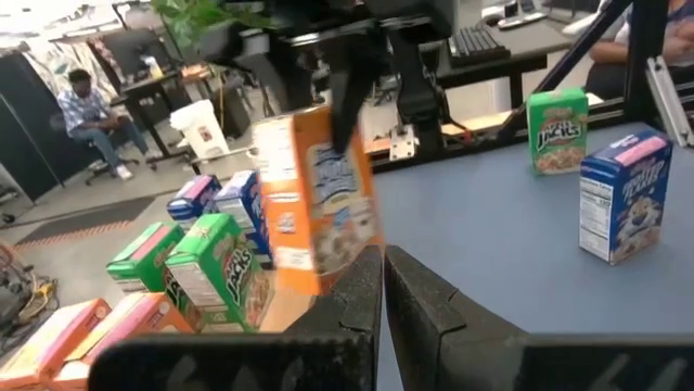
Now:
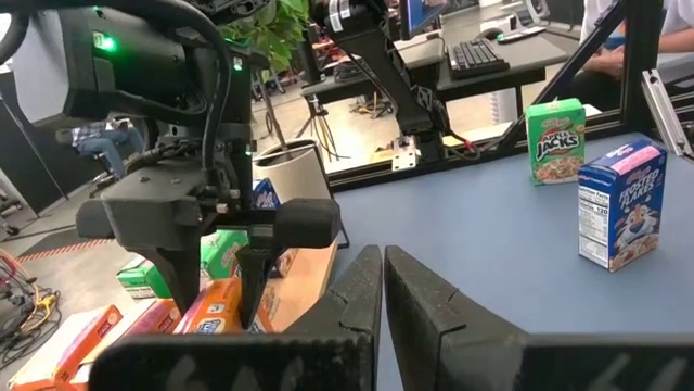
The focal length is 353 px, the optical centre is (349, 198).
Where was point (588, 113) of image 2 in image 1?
[590, 102]
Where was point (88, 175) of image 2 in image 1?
[83, 162]
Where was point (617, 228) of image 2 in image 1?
[619, 221]
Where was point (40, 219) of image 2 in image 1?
[36, 207]
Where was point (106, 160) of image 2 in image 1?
[99, 149]
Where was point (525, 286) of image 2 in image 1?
[524, 278]
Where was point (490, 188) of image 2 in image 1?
[489, 178]
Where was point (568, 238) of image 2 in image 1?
[568, 230]
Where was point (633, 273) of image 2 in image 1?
[635, 266]
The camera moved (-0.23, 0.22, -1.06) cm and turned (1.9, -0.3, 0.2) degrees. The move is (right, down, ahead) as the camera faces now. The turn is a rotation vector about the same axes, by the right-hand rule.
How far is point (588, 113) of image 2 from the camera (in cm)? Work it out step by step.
Match in image 1: (590, 102)
Lens distortion: small
With the camera's turn undone = (590, 102) rotated by (-1.9, 0.3, -0.2) degrees = (590, 113)
Disparity in x = 590 - 588 = 2 px, too small to triangulate
Estimated depth ≈ 72.0 cm
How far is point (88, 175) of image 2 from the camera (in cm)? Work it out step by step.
Match in image 1: (83, 162)
Lens distortion: small
With the camera's turn undone = (83, 162) rotated by (-1.9, 0.3, -0.2) degrees = (87, 175)
Disparity in x = 87 - 88 = -1 px, too small to triangulate
Estimated depth ≈ 435.0 cm
